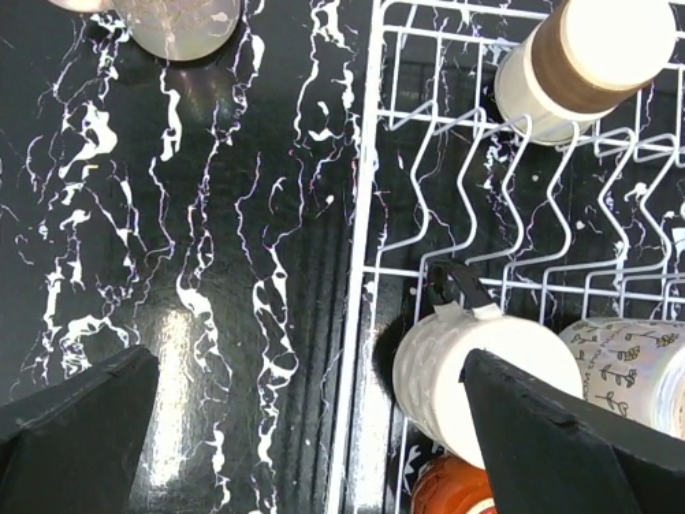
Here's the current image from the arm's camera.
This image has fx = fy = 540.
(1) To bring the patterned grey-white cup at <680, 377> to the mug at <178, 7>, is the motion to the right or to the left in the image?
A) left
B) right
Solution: A) left
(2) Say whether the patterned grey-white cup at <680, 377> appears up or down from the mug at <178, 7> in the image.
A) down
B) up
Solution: A) down
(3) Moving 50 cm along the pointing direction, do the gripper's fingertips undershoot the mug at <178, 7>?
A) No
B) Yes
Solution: A) No
